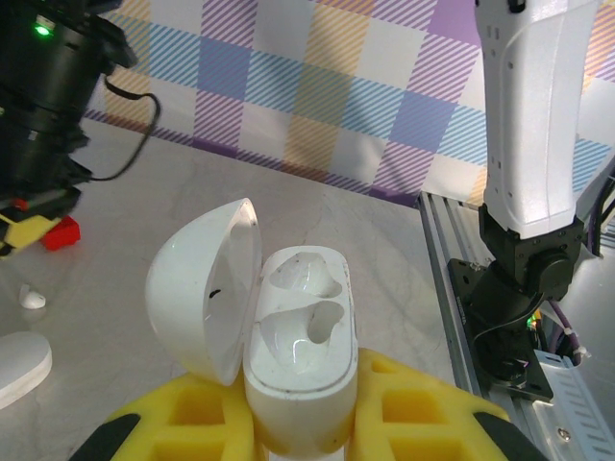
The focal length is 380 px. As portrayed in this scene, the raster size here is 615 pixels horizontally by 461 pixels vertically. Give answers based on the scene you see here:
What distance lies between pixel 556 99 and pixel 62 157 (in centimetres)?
34.3

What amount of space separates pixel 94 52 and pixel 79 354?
0.220m

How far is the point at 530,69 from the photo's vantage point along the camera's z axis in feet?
0.809

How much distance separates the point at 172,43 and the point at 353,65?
1.007 ft

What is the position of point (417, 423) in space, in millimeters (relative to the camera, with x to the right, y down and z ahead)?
(21, 34, 67)

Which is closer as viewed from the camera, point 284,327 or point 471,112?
point 284,327

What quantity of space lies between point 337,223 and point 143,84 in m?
0.445

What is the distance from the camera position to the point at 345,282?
0.267 feet

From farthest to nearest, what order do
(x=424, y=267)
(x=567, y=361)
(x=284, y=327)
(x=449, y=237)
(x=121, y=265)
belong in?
1. (x=449, y=237)
2. (x=424, y=267)
3. (x=567, y=361)
4. (x=121, y=265)
5. (x=284, y=327)

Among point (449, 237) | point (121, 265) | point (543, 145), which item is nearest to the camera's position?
point (543, 145)

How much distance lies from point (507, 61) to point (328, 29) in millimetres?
406

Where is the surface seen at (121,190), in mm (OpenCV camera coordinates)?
(-235, -53, 488)

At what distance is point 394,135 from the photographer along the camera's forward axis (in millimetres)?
658

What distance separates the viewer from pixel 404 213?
610 millimetres

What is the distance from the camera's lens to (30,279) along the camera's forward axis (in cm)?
33.9

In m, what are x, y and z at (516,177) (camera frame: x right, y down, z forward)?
(0.172, -0.044, 0.300)

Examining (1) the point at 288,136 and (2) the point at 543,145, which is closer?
(2) the point at 543,145

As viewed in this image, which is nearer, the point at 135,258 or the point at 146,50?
the point at 135,258

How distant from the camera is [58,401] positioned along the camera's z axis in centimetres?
26.0

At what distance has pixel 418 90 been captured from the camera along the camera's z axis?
61.5cm

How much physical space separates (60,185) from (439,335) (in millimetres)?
375

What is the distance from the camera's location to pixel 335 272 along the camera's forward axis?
86 millimetres

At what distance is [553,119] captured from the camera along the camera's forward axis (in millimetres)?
269
